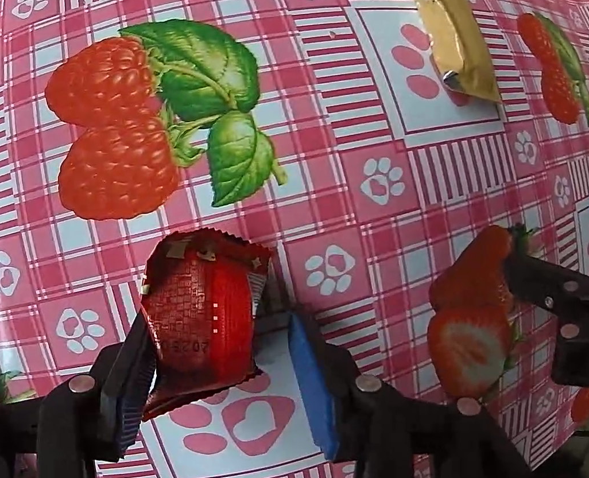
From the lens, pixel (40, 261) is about 11.5 cm away.
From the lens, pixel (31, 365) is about 11.3 cm away.
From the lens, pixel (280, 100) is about 13.6 cm away.
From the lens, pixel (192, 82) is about 12.8 cm away.
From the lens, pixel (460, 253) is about 15.5 cm away.
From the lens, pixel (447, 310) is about 15.4 cm away.
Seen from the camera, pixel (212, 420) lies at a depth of 13.2 cm.
